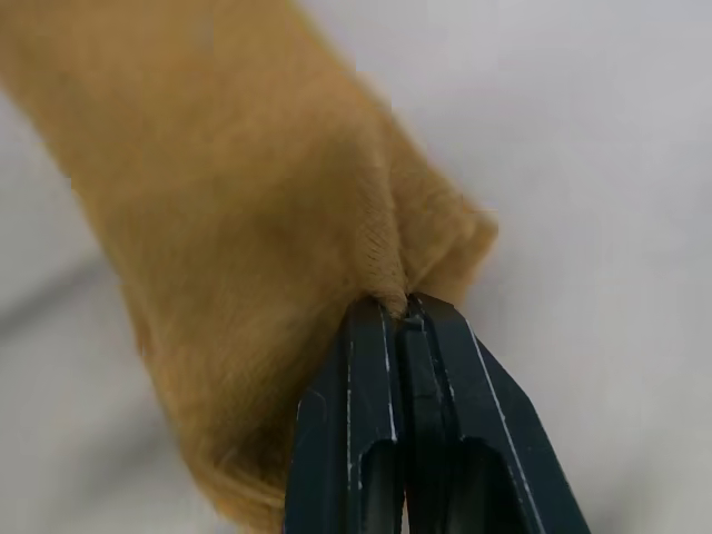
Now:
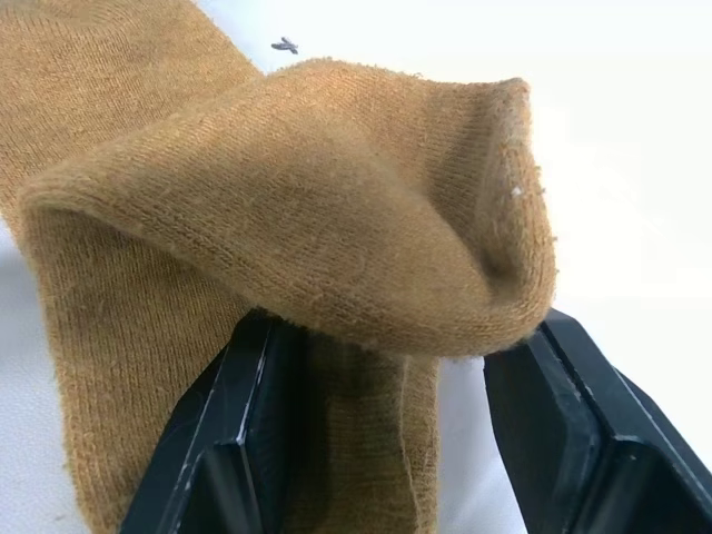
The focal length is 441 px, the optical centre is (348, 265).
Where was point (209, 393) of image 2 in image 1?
on the gripper
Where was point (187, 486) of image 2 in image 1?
on the gripper
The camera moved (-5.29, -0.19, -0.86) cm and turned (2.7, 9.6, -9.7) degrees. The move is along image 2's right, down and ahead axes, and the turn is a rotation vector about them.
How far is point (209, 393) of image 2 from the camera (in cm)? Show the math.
Match in image 1: it moves with the camera, so can't triangulate
Depth by eye: about 6.3 cm
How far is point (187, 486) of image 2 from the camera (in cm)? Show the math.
Match in image 1: it moves with the camera, so can't triangulate
Depth by eye: about 5.5 cm
